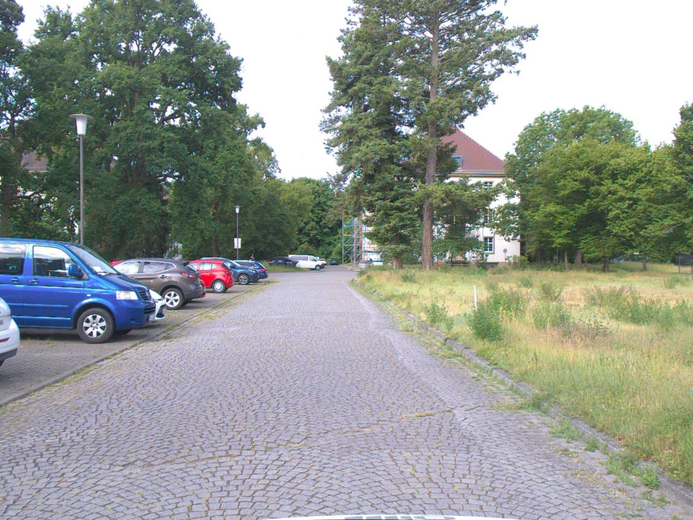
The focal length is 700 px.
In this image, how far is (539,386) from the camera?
8.17m

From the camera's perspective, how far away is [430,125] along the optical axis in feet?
167

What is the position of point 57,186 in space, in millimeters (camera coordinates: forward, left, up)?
(52214, 21373, 5150)

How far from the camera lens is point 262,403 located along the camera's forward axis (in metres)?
7.43

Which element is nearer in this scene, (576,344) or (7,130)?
(576,344)

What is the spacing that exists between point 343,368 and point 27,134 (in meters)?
50.8

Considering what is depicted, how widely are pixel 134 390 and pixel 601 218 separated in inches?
2264

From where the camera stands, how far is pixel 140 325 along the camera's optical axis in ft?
46.3

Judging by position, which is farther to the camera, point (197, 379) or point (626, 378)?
point (197, 379)

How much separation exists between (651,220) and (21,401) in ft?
154

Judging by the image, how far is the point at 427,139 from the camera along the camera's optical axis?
52.2 m

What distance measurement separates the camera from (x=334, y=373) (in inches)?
376

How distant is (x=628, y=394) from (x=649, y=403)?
0.32m

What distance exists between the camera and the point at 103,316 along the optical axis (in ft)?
45.2

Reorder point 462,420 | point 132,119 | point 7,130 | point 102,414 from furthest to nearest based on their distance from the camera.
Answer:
1. point 132,119
2. point 7,130
3. point 102,414
4. point 462,420

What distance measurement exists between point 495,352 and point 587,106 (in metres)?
72.7

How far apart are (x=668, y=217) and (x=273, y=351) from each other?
1570 inches

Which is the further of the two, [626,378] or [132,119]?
[132,119]

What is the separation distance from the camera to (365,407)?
24.2 ft

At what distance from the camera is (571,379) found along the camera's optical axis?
8097 millimetres

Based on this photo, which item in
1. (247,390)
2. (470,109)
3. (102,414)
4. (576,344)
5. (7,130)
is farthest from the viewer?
(470,109)

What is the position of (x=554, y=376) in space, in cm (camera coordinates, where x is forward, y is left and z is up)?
(820, -245, -131)

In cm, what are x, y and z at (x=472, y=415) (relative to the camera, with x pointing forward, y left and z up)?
(706, -128, -150)
